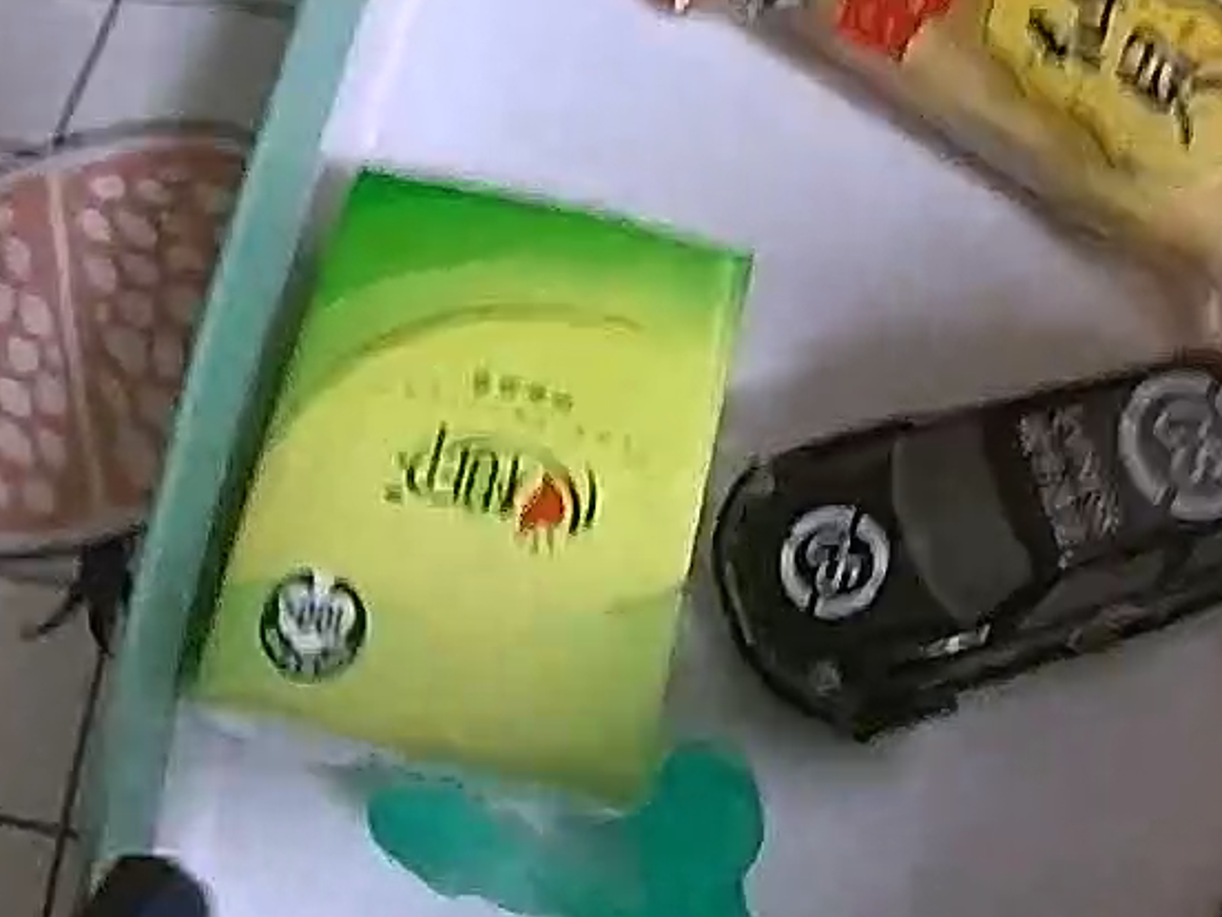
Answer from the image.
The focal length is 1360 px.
1. Looking at the picture, what's the actual width of the green packet? No need to be exact. Tell me briefly.
2 inches or so.
2. How far is the green packet from me, looking through this camera? No need to be exact. Answer in a sentence.
That's 5 inches.
3. How far is the green packet located at (x=483, y=466) located from the black toy car located at (x=902, y=565)? No need to be exact. Tell me briefly.
roughly 2 inches
